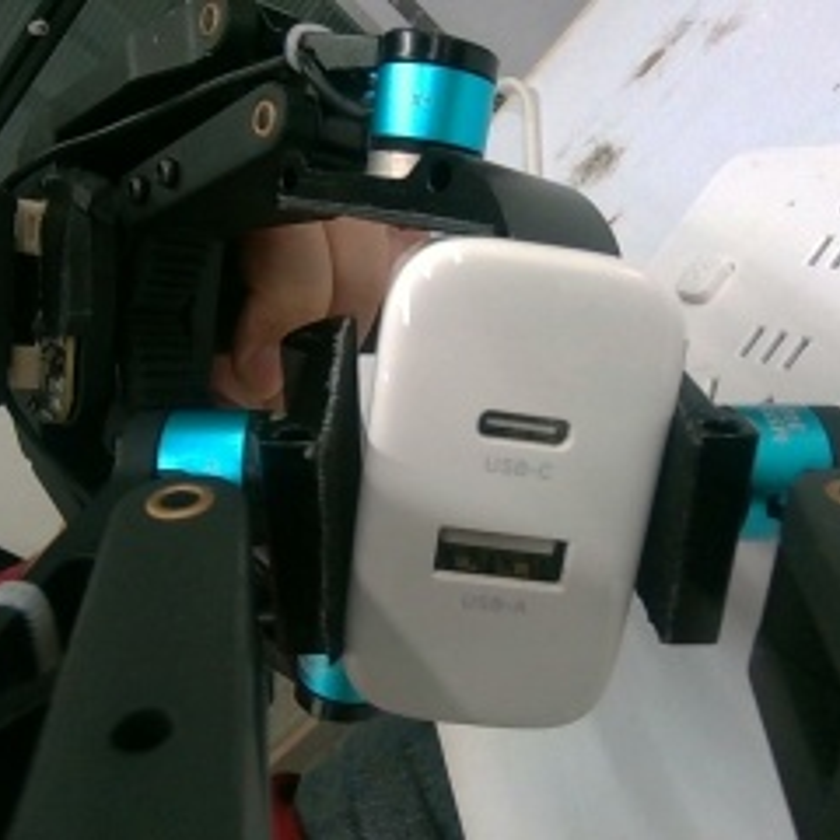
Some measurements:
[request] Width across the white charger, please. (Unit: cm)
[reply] 3.4
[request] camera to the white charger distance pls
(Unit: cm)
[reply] 8.6
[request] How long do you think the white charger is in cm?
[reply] 5.7
